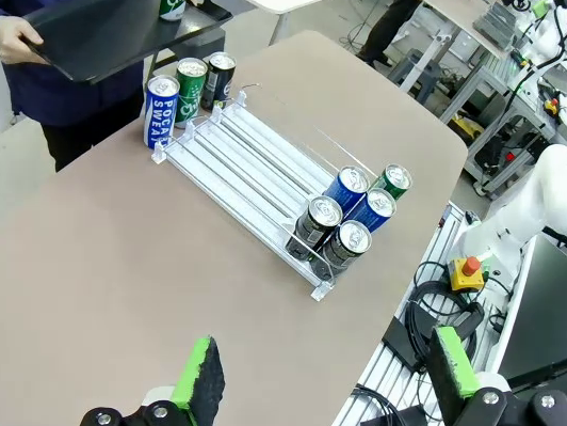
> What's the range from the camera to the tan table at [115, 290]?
516 mm
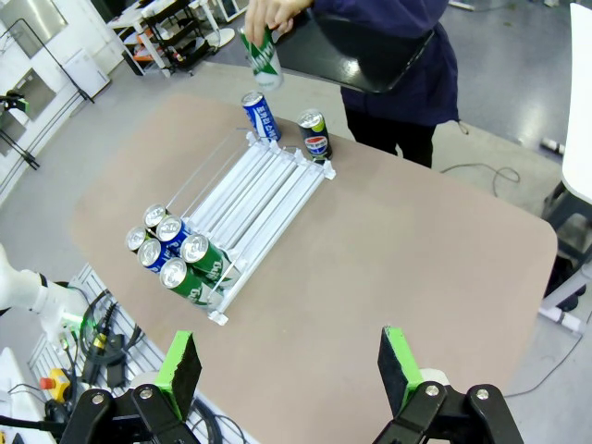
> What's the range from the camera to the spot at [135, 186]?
862 mm
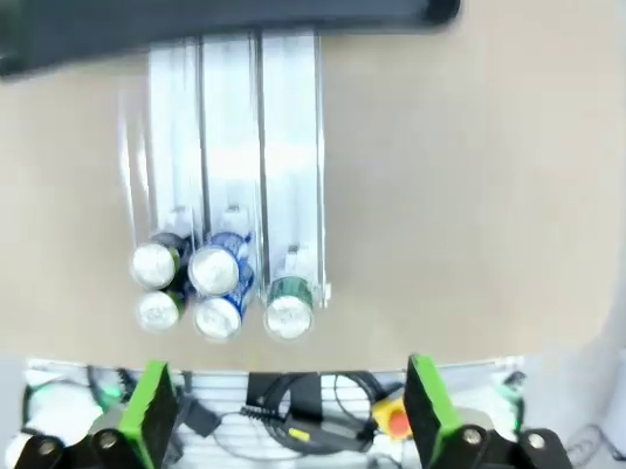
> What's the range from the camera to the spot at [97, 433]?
90 mm
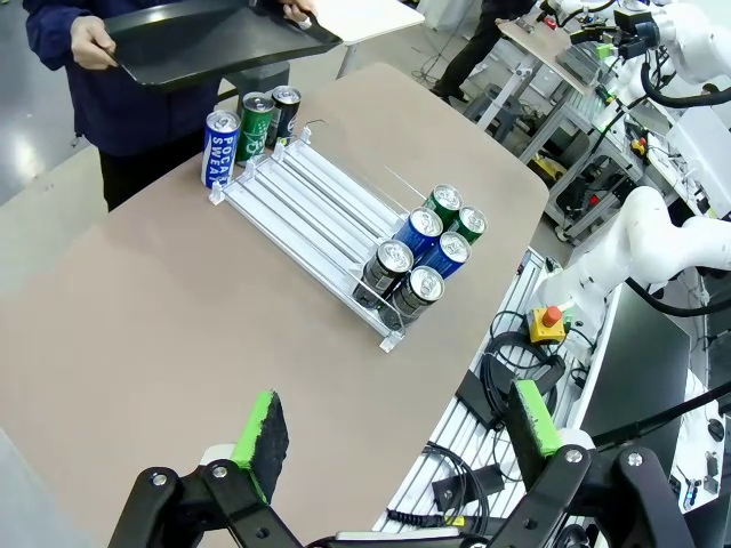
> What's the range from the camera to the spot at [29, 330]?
433 mm
